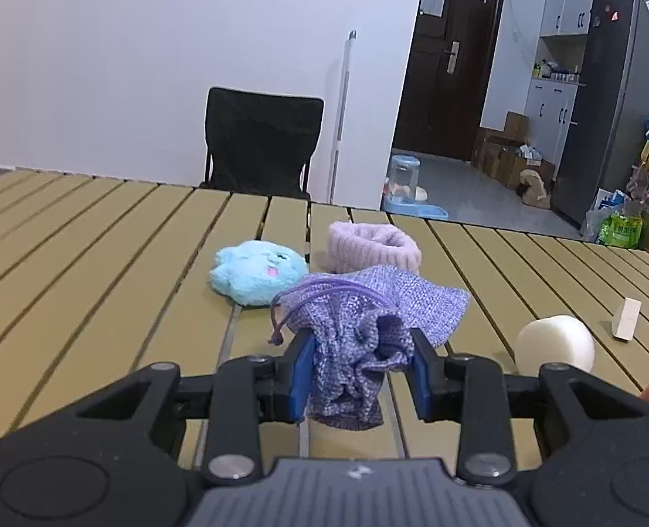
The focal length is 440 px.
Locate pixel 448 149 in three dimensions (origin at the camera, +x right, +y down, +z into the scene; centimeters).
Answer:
(119.4, -109.5, 400.6)

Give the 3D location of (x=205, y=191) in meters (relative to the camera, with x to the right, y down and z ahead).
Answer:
(-0.181, -0.107, 0.639)

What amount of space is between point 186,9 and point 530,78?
3.47 metres

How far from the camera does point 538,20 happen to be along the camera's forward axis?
11.215 ft

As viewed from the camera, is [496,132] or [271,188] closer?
[271,188]

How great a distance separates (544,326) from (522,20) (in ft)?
14.13

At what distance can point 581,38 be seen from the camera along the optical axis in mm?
2836

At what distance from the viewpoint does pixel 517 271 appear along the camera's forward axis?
0.52 m

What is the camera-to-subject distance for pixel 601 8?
2.15m

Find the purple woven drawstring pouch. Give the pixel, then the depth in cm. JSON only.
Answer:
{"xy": [363, 320], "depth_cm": 14.8}

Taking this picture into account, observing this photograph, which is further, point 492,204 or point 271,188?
point 492,204

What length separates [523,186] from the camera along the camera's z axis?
121.99 inches

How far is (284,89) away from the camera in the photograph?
166.9 cm

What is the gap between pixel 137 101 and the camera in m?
1.67

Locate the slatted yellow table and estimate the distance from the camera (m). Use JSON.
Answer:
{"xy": [70, 250], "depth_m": 0.407}

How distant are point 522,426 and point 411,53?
399.6 centimetres

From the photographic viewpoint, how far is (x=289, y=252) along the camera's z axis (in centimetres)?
40.4

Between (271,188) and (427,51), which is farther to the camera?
(427,51)

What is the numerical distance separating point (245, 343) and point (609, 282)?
0.50 meters
